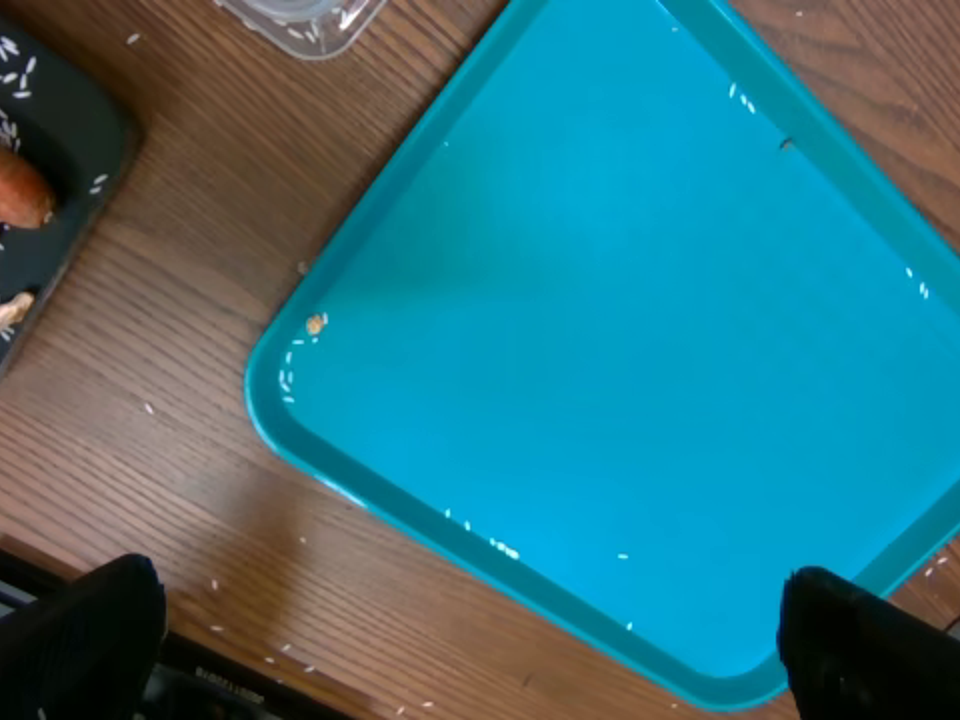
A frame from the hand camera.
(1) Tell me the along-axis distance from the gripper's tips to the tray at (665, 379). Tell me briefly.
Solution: Approx. 0.252 m.
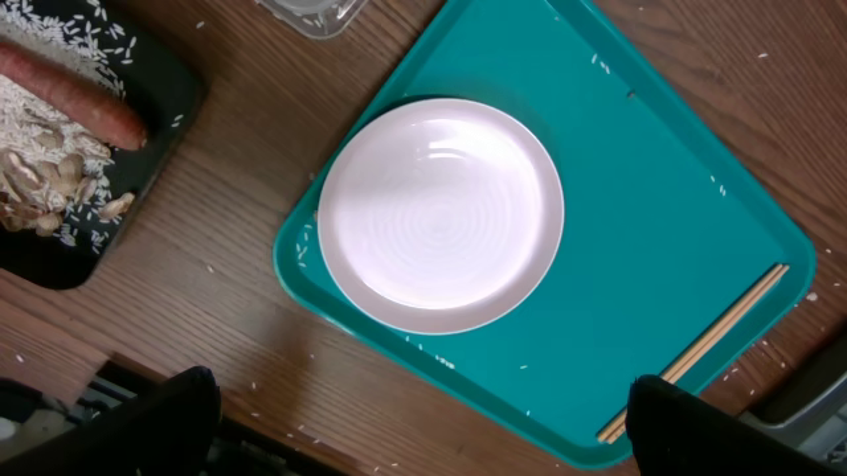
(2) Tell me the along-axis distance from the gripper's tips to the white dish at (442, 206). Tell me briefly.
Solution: Approx. 0.243 m.
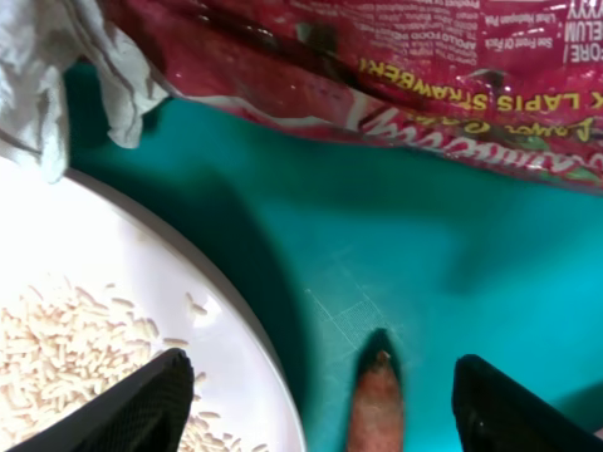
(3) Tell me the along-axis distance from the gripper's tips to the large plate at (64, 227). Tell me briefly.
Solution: Approx. 0.028 m.
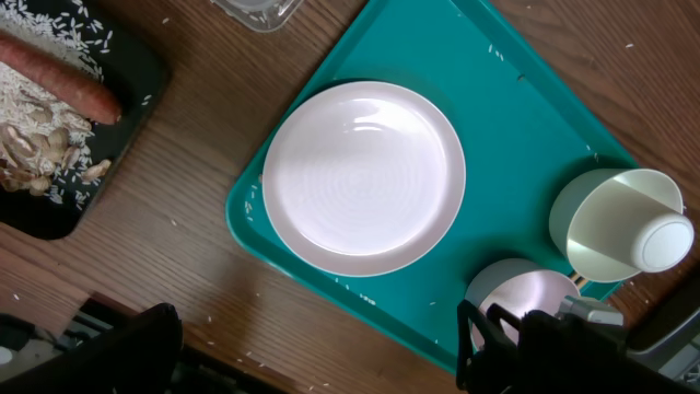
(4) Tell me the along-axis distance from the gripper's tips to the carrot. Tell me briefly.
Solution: Approx. 0.198 m.
